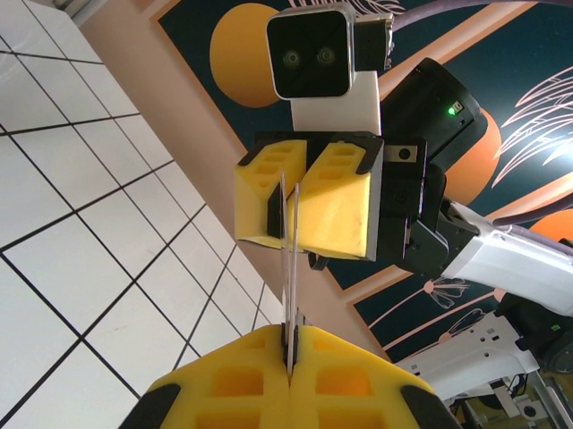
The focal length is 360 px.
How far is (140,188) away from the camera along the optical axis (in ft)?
1.697

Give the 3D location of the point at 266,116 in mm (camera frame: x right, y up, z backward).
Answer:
(-36, 194, -688)

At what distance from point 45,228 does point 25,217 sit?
20 mm

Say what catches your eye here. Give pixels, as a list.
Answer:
- whitish card (286,268)

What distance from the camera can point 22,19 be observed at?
47.9 cm

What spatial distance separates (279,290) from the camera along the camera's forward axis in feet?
2.611

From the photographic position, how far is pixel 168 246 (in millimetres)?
505

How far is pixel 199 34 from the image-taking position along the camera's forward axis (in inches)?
25.54

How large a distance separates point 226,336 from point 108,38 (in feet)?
1.917

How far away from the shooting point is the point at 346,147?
0.542ft

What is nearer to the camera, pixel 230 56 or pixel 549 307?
pixel 549 307

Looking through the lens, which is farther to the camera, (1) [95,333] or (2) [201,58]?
(2) [201,58]

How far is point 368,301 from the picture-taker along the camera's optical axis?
802 mm

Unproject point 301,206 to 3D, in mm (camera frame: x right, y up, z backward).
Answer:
(6, 4, -128)

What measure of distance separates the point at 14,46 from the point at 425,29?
62.0cm

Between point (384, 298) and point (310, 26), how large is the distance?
716mm

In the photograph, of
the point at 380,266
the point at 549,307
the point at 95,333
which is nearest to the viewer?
the point at 95,333

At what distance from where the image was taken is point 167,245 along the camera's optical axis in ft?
1.654
